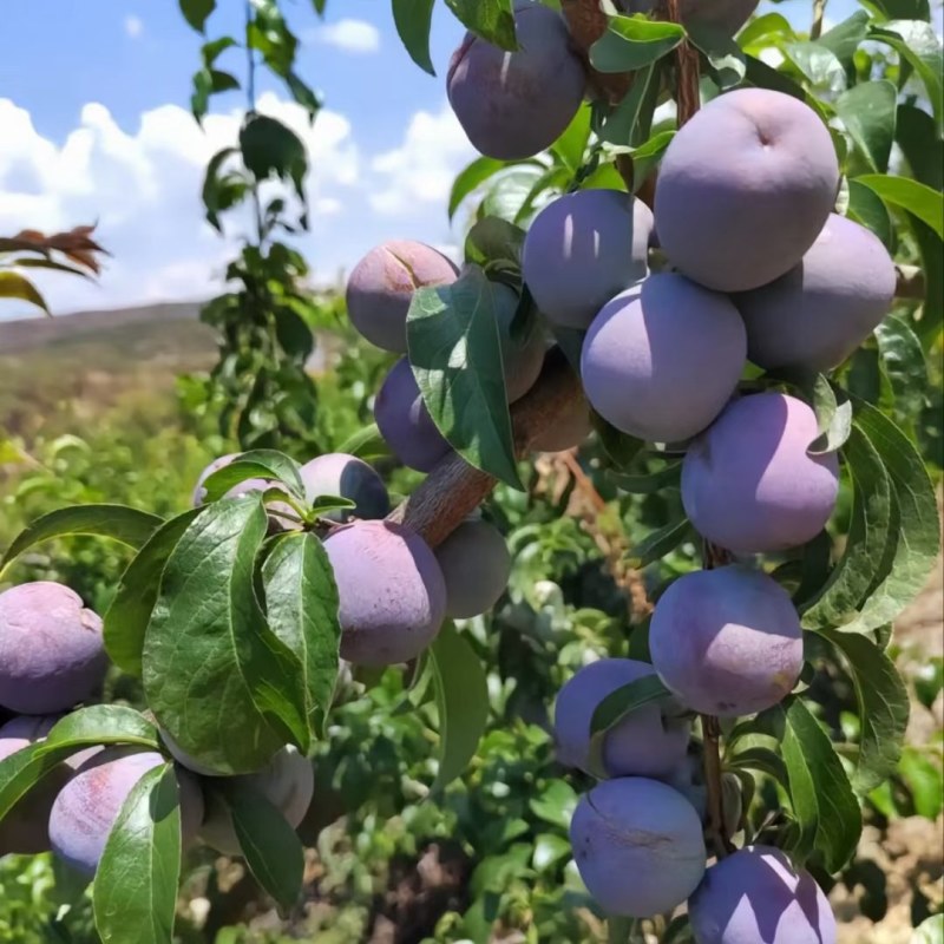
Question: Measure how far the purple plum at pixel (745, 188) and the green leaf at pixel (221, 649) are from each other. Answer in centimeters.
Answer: Looks like 18.2 centimeters.

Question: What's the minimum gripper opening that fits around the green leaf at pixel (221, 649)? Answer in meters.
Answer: Best guess: 0.038 meters.

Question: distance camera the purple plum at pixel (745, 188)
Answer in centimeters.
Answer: Around 39.9 centimeters.

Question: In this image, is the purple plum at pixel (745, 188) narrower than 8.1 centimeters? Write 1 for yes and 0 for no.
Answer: 1

